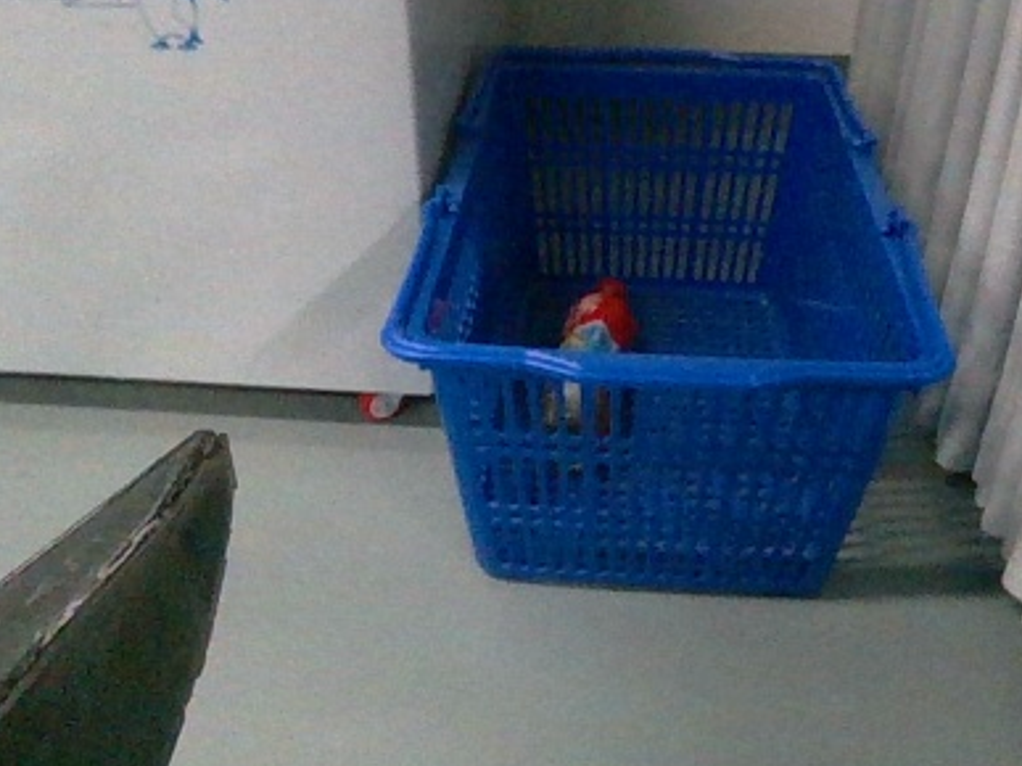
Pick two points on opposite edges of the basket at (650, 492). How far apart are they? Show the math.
Actual size: about 33.7 cm
Edge pixels: (393, 304), (947, 338)
Size in the image = sqrt((947 - 393)^2 + (338 - 304)^2) = 555 px
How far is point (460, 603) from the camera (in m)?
0.771
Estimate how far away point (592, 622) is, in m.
0.762
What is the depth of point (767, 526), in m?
0.737
